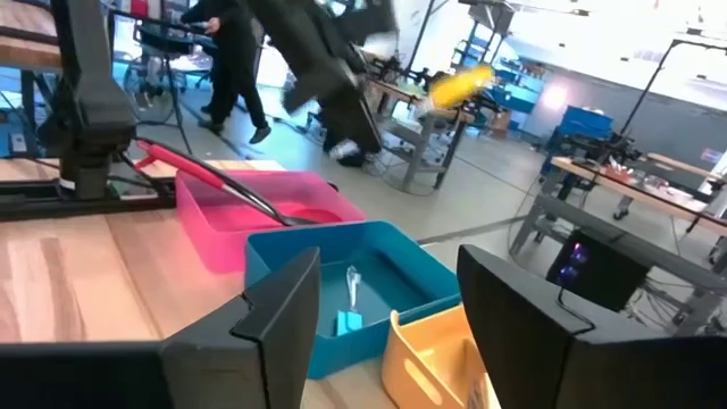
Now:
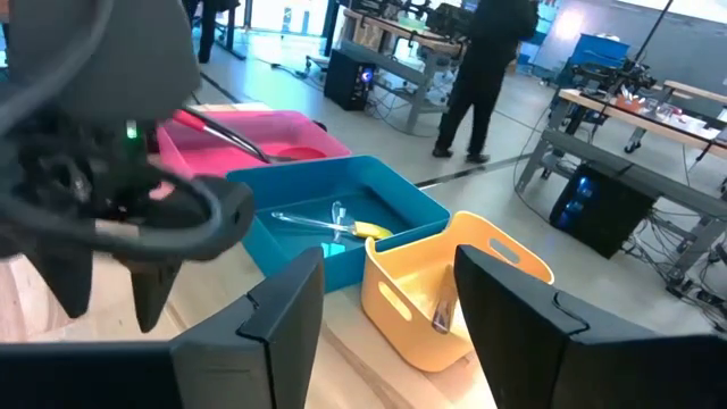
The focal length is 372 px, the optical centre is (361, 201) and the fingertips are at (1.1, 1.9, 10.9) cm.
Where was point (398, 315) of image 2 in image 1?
[425, 397]
